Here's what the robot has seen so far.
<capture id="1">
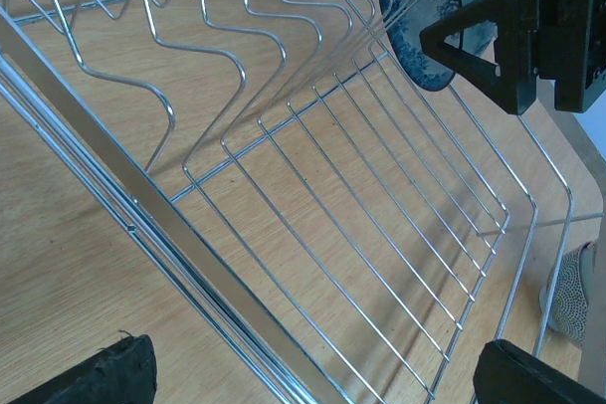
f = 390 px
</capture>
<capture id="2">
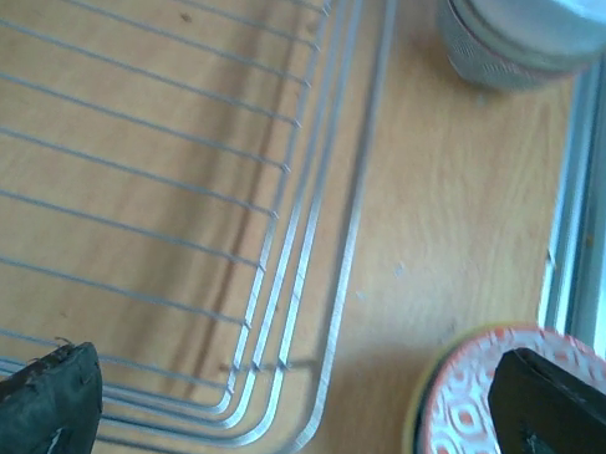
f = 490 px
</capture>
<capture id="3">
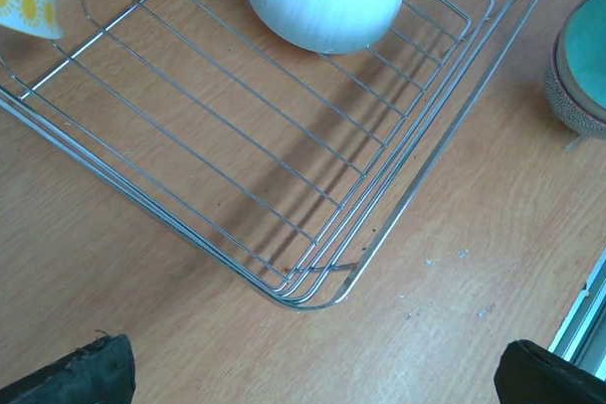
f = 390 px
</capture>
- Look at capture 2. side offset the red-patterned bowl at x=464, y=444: right by 0.08m
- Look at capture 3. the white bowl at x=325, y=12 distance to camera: 0.25m
